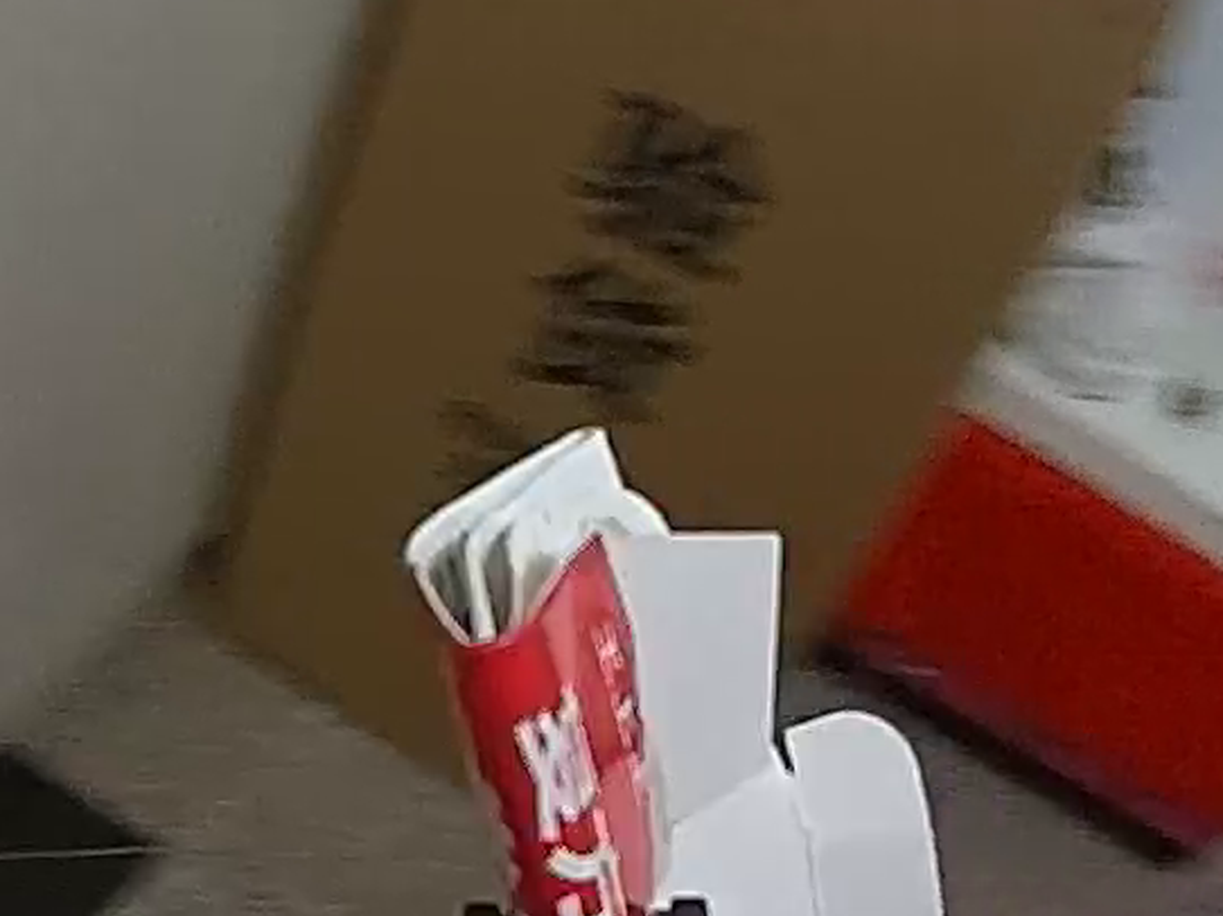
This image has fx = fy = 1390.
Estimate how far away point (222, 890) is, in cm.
100.1
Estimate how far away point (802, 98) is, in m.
0.771
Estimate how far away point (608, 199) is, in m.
0.849
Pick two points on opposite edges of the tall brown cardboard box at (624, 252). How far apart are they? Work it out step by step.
Actual span ~ 42.2 cm
Endpoints: (353, 130), (946, 398)
Span in pixels = sqrt((946 - 353)**2 + (398 - 130)**2) = 651 px
